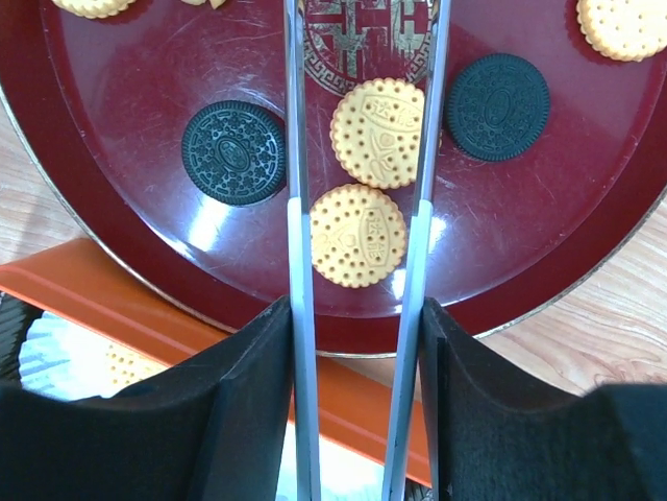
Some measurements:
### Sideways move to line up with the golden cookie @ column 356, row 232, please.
0.3 cm left

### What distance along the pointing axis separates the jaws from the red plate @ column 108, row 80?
10.4 cm

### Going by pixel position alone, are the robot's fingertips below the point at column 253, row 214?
yes

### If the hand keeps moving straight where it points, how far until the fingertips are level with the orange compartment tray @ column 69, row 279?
2.6 cm

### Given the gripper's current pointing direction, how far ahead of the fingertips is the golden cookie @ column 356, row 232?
5.8 cm

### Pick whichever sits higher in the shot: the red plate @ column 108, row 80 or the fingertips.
the red plate @ column 108, row 80

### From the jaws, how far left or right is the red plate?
11.5 cm left

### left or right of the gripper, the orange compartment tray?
left

